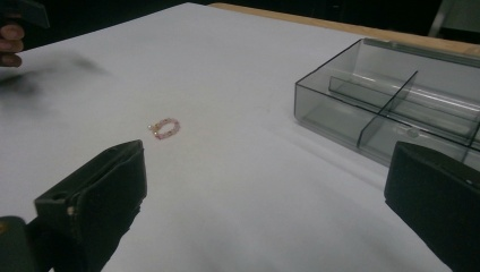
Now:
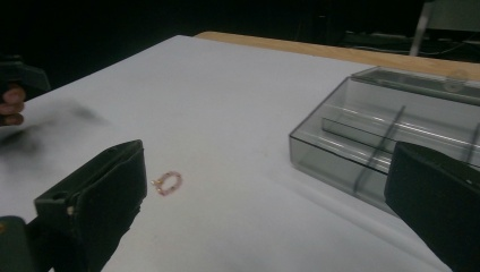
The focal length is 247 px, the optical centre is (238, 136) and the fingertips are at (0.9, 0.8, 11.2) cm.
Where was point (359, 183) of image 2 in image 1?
[362, 138]
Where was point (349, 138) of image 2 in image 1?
[356, 99]
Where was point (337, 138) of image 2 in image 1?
[344, 98]
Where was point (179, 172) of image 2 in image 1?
[177, 119]
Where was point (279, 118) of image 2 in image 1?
[284, 79]
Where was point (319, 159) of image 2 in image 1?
[324, 115]
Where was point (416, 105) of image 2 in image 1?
[429, 72]
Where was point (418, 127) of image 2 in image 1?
[430, 94]
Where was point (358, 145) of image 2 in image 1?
[364, 106]
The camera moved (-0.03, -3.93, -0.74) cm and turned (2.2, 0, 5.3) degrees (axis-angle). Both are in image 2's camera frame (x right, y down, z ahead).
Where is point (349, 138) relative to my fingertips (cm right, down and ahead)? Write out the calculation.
In image 1: (356, 99)
Lens distortion: small
Corrected for the turn = (356, 99) rotated by (-2.2, 0, -5.3) degrees = (352, 98)
Disparity in y = 98 - 138 = -40 px
Pixels from centre = 98 - 136 = -38 px
Depth = (focal length * move down - pixels from centre * move ahead) / disparity = (247 * (-3.93) - (-38) * (-0.74)) / (-40) = (-970.71 - 28.12) / (-40) = -998.83 / (-40) = 25.0 cm
Right of the camera = (x - centre x) * depth / focal length = (349 - 238) * 25.0 / 247 = 11.2 cm
Down from the camera = (y - centre y) * depth / focal length = (138 - 136) * 25.0 / 247 = 0.2 cm
Offset = (right, down, depth) - fingertips = (11.2, 0.2, 25.0) - (0.9, 0.8, 11.2) = (10.3, -0.6, 13.8) cm
Between the fingers? no
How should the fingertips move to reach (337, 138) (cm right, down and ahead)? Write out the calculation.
In image 1: (344, 98)
Lens distortion: small
Corrected for the turn = (344, 98) rotated by (-2.2, 0, -5.3) degrees = (340, 98)
Disparity in y = 98 - 138 = -40 px
Pixels from centre = 98 - 136 = -38 px
Depth = (focal length * move down - pixels from centre * move ahead) / disparity = (247 * (-3.93) - (-38) * (-0.74)) / (-40) = (-970.71 - 28.12) / (-40) = -998.83 / (-40) = 25.0 cm
Right of the camera = (x - centre x) * depth / focal length = (337 - 238) * 25.0 / 247 = 10.0 cm
Down from the camera = (y - centre y) * depth / focal length = (138 - 136) * 25.0 / 247 = 0.2 cm
Offset = (right, down, depth) - fingertips = (10.0, 0.2, 25.0) - (0.9, 0.8, 11.2) = (9.1, -0.6, 13.8) cm
Between the fingers? no
